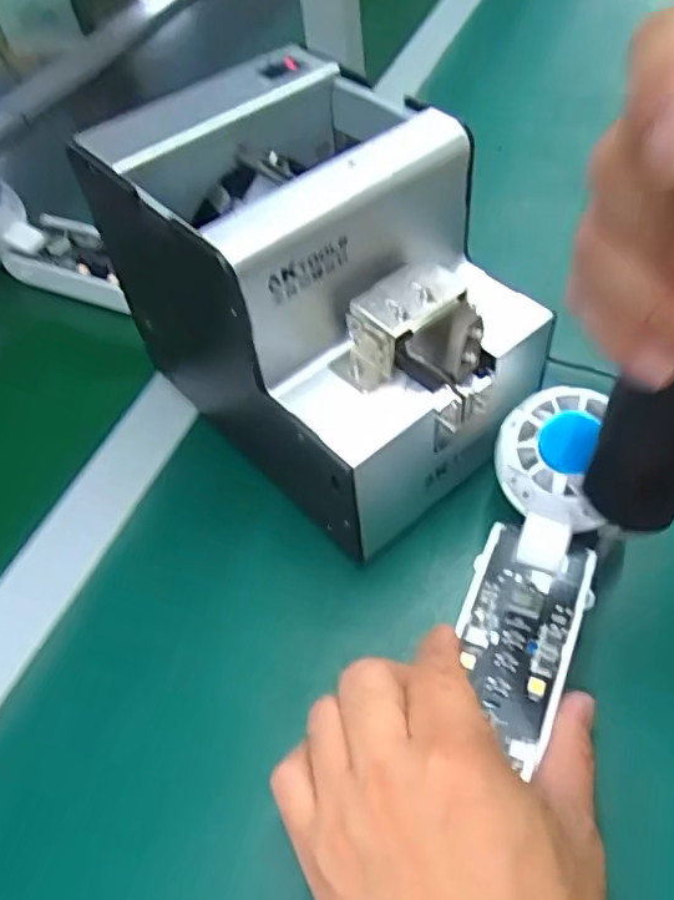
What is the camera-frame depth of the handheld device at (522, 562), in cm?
29.1
